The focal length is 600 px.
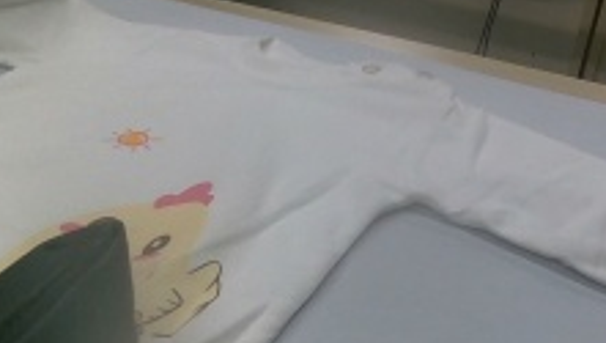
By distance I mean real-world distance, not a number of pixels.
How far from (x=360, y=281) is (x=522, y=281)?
6.5cm

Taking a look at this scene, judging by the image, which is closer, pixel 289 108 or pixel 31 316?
pixel 31 316

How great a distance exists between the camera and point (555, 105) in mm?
388

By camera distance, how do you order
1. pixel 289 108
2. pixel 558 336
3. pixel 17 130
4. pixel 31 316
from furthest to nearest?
pixel 289 108
pixel 17 130
pixel 558 336
pixel 31 316

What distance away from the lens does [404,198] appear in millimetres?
275

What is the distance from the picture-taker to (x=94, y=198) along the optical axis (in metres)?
0.28

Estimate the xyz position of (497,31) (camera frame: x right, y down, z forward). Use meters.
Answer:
(0.487, -0.349, 1.464)

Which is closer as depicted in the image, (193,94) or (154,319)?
(154,319)

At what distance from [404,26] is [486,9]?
22.3 centimetres

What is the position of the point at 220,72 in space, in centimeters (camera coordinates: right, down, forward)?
(-5.4, -6.5, 40.8)

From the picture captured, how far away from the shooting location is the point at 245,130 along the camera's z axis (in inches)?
13.27

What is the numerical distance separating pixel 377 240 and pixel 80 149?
0.16 metres

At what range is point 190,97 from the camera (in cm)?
37.4

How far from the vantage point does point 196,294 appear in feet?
0.71

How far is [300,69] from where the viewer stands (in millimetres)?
414

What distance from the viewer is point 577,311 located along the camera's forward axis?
0.21m

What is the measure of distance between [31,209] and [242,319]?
0.12 m

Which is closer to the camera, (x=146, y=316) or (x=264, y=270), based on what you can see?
(x=146, y=316)

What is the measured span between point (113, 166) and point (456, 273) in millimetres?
173

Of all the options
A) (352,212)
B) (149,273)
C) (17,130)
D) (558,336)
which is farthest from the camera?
(17,130)

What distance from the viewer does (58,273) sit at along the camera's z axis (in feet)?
0.24

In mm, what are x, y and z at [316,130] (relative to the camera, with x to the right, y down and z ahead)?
(9, -23, 338)

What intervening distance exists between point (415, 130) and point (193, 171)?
4.99 inches
